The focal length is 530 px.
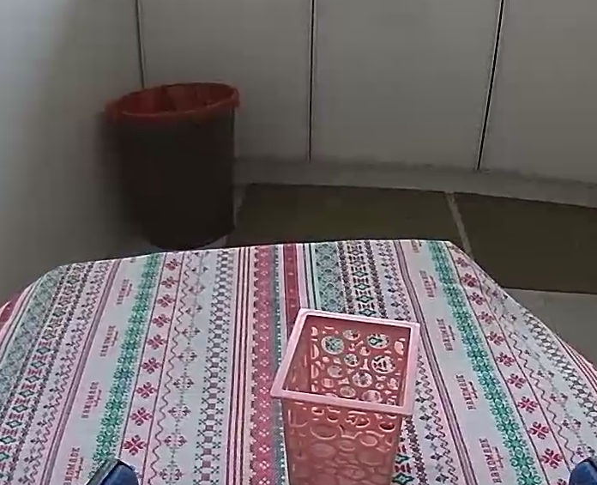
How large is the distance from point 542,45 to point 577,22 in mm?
99

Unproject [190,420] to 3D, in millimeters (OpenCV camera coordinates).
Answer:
(-78, 123, 354)

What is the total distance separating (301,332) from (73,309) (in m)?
0.277

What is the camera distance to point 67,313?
0.462m

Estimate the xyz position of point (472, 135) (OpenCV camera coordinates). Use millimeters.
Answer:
(385, -251, 1139)

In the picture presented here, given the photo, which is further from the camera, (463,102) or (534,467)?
(463,102)

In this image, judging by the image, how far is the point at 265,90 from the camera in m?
1.134

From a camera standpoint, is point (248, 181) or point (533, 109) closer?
point (533, 109)

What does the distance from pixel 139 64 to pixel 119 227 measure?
0.369m

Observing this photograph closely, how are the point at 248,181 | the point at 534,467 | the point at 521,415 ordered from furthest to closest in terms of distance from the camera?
1. the point at 248,181
2. the point at 521,415
3. the point at 534,467

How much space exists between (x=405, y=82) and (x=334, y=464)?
97.2 cm

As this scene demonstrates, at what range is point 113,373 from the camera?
15.54 inches

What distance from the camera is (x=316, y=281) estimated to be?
0.483 metres

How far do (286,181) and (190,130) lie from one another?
37.3 centimetres

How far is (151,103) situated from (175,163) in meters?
0.217

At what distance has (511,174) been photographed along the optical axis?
3.871ft

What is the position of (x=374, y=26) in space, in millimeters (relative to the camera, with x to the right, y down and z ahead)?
(147, -457, 1038)

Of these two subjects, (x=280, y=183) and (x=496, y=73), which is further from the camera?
(x=280, y=183)

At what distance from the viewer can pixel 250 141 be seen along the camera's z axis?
120.4 centimetres

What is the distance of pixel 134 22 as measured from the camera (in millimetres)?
1066

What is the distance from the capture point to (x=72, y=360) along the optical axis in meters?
0.409

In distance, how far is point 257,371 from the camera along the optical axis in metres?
0.395

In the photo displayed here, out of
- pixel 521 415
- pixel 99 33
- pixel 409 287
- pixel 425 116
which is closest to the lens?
pixel 521 415
